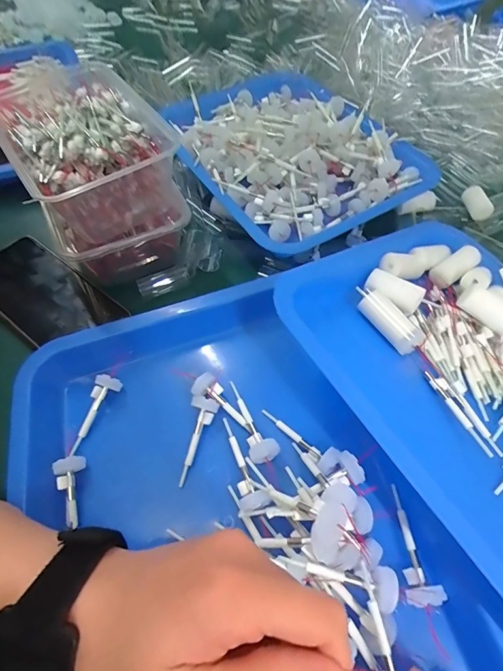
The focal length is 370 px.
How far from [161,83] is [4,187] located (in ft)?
0.95

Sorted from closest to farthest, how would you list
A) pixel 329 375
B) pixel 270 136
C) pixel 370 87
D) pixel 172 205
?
pixel 329 375 → pixel 172 205 → pixel 270 136 → pixel 370 87

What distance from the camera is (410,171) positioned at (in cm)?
39.2

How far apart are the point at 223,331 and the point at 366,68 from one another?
1.520 ft

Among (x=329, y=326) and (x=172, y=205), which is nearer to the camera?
(x=329, y=326)

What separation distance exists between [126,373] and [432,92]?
0.53 metres

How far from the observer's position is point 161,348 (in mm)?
317

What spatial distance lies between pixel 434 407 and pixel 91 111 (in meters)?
0.36

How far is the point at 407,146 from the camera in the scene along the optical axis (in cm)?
41.1

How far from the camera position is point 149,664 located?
12.6 cm

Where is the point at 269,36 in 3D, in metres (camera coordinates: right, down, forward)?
(0.033, -0.545, 0.674)

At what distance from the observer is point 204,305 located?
0.30m

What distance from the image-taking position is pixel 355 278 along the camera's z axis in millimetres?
284

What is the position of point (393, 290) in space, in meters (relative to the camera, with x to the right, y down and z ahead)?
(0.106, -0.033, 0.277)

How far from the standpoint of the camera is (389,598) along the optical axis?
0.641 ft

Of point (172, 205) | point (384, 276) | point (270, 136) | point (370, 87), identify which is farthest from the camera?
point (370, 87)

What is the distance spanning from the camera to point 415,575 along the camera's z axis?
21.6 centimetres

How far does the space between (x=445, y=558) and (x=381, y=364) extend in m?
0.12

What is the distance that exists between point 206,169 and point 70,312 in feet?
0.68

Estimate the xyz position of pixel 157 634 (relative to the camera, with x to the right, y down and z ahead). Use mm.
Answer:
(-33, 105, 130)

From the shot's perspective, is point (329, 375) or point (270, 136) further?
point (270, 136)

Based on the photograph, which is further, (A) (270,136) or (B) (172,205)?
(A) (270,136)

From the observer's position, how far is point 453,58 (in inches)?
19.11
